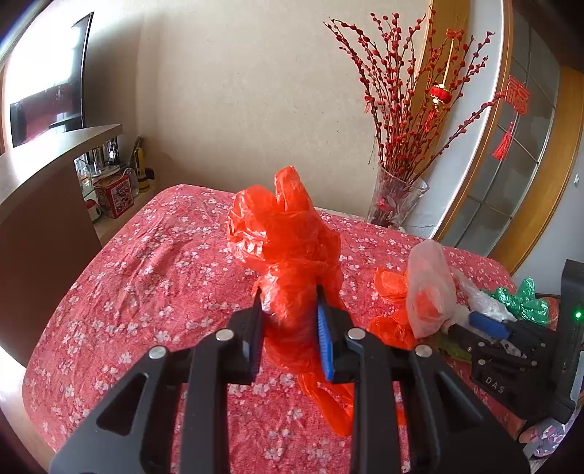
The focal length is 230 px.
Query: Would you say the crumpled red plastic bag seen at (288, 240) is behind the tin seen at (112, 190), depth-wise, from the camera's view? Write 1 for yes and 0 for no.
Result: 0
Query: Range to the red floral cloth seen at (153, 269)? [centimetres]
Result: 18.9 centimetres
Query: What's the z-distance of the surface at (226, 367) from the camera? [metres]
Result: 0.065 metres
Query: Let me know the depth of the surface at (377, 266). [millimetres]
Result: 256 millimetres
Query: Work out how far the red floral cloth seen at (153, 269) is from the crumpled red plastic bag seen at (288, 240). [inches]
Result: 6.1 inches
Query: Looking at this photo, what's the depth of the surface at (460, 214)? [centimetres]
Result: 114.8 centimetres
